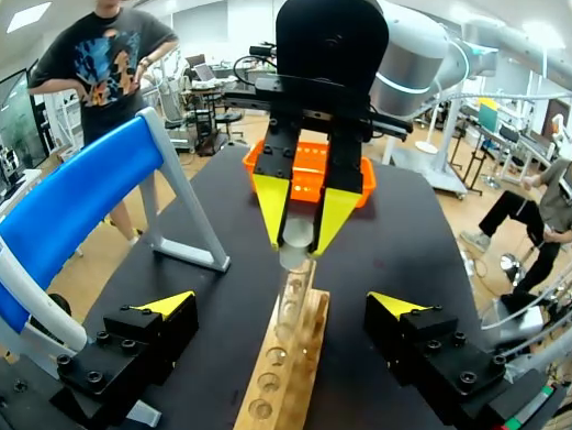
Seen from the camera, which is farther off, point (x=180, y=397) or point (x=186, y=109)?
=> point (x=186, y=109)
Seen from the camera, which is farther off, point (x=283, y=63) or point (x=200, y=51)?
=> point (x=200, y=51)
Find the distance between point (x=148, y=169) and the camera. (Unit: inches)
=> 9.3
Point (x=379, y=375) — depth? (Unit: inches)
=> 9.7
